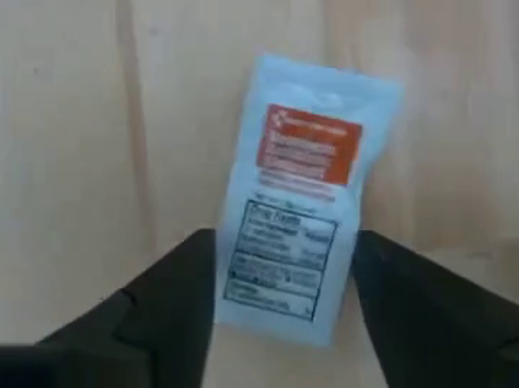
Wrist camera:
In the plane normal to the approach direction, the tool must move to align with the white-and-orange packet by 0.1 cm to the right and 1.3 cm up.
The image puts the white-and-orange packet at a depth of 10.4 cm.
